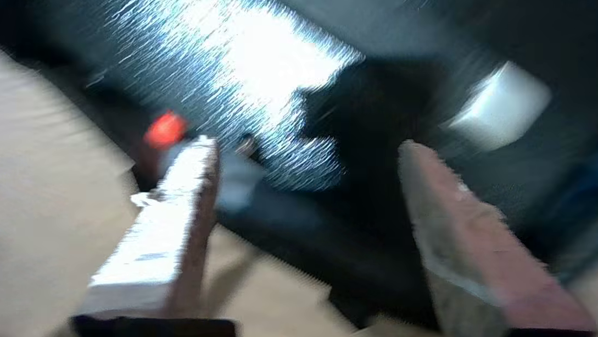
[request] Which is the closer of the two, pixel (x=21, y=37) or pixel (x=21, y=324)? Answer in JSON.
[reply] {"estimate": "pixel (x=21, y=37)"}
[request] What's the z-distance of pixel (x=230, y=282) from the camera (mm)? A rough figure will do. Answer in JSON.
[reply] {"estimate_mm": 352}
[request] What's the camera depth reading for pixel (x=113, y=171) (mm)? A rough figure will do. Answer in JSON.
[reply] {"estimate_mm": 337}
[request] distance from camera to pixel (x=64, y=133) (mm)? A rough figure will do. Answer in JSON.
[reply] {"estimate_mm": 334}
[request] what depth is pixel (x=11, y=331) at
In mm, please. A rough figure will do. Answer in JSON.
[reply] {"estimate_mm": 387}
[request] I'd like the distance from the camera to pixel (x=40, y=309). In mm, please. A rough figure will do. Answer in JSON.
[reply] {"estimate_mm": 378}
